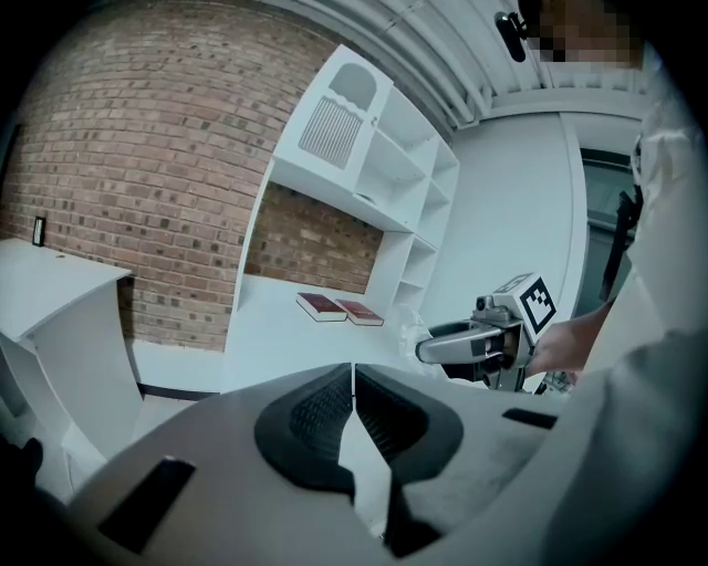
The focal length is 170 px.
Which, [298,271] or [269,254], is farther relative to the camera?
[298,271]

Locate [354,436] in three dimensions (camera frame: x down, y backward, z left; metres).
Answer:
(0.418, -0.356, -0.004)

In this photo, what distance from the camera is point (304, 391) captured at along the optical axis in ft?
0.219

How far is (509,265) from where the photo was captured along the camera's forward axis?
801 mm

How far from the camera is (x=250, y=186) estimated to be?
0.642 meters

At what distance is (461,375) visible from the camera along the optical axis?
19.2 cm

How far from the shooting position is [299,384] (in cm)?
7.4

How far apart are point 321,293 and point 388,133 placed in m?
1.087

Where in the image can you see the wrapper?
(410, 329)

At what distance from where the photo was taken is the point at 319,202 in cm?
83.3

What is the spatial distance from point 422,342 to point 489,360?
96mm

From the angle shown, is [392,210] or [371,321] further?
[392,210]

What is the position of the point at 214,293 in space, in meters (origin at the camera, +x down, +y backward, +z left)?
(0.058, -0.676, 0.676)

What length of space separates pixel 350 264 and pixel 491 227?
1002 mm

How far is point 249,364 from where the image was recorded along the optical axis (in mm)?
308

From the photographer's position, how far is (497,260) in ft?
2.825

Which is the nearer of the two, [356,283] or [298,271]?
[298,271]

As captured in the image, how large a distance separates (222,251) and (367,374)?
85.5 centimetres
